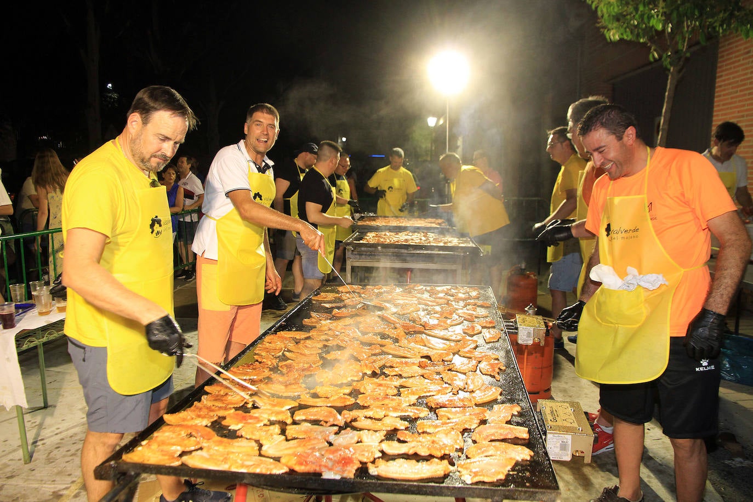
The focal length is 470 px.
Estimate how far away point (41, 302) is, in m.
3.656
